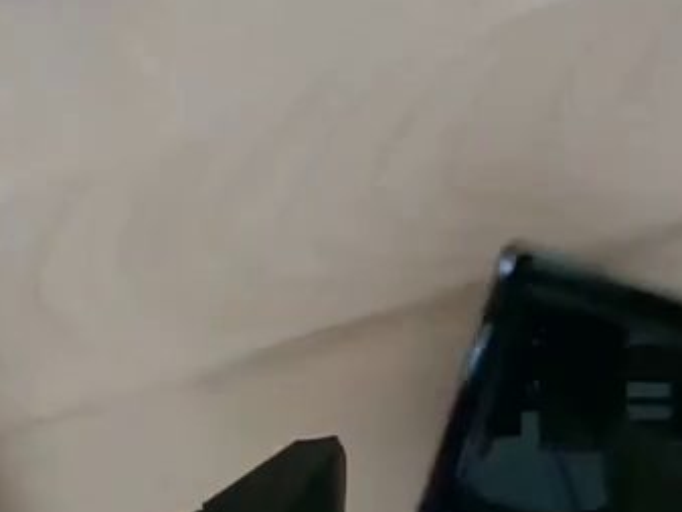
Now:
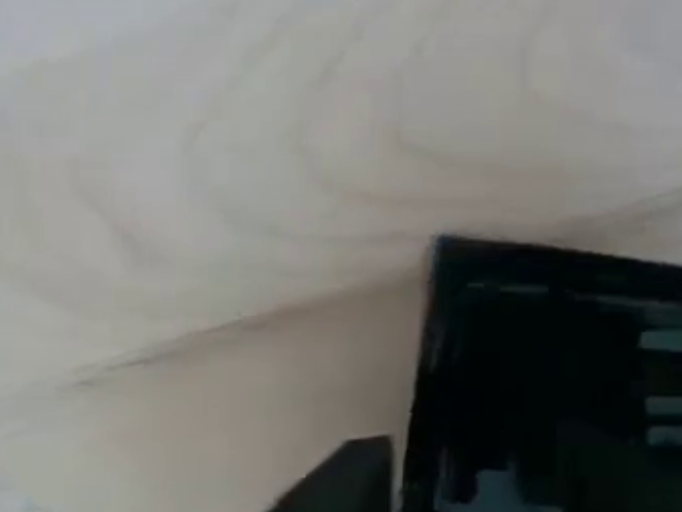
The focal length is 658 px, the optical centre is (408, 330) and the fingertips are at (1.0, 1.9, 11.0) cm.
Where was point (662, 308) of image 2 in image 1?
[660, 329]
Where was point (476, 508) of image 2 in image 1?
[491, 463]
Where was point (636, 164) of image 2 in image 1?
[650, 199]
